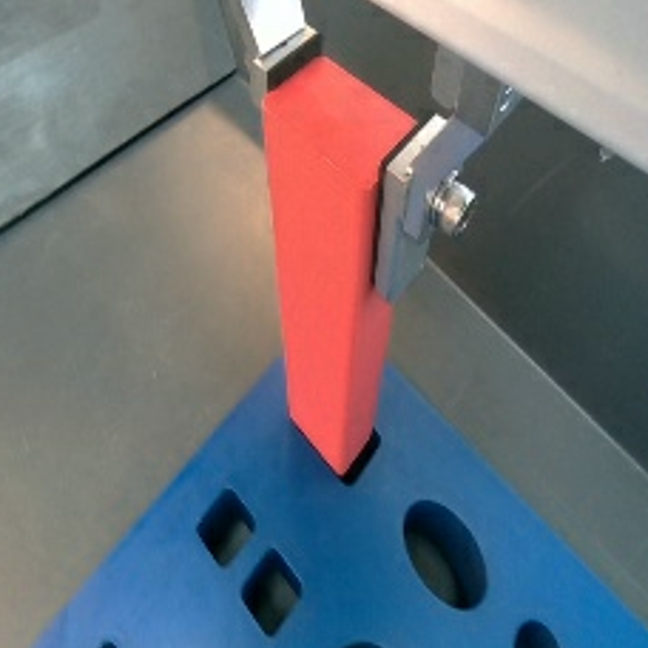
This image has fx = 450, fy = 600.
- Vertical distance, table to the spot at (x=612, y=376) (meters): 0.029
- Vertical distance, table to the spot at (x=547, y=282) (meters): 0.044
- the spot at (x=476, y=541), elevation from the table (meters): 0.049
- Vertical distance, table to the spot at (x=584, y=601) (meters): 0.049
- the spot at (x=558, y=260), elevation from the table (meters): 0.059
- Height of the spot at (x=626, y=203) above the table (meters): 0.103
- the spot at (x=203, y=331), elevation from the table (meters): 0.000
